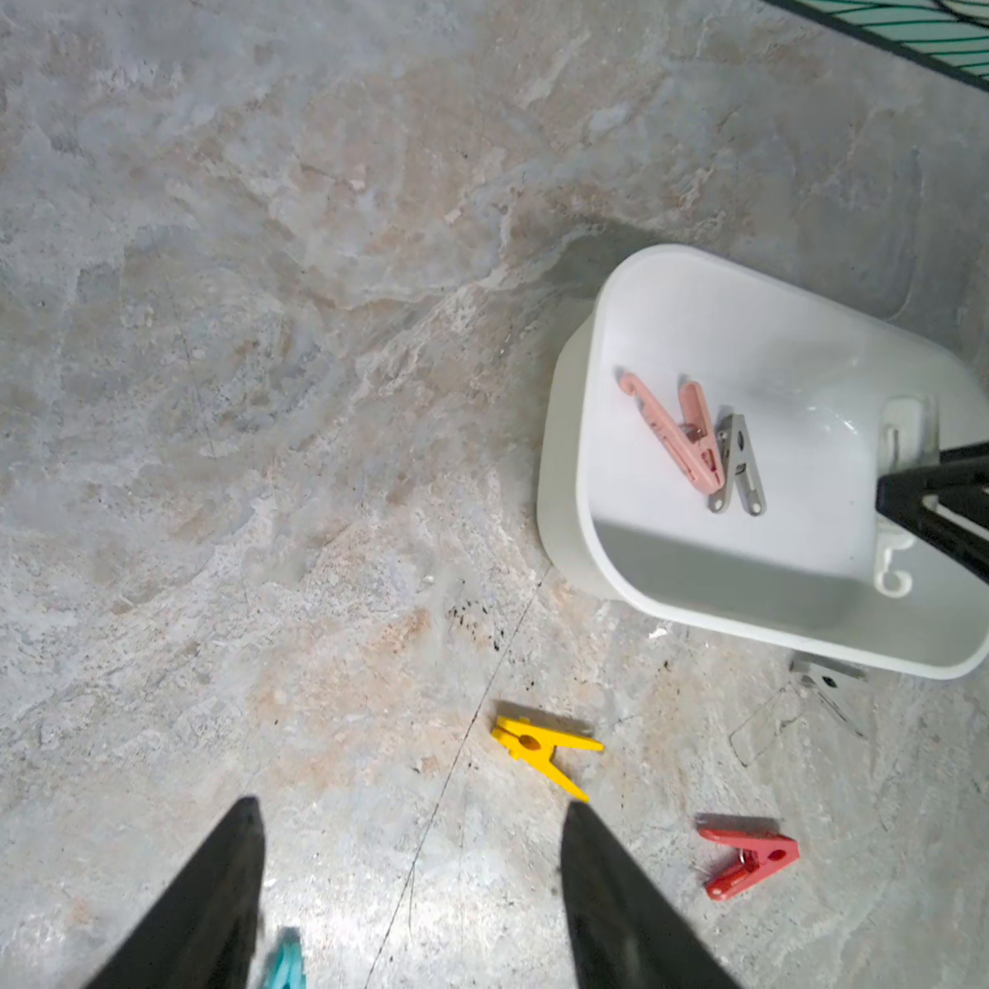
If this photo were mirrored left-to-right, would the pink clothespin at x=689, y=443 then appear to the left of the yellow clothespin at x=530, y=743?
yes

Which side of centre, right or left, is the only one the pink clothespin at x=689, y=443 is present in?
right

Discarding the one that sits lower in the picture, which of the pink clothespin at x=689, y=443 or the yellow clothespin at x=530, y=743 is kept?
the pink clothespin

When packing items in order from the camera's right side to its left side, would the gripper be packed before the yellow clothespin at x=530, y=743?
no

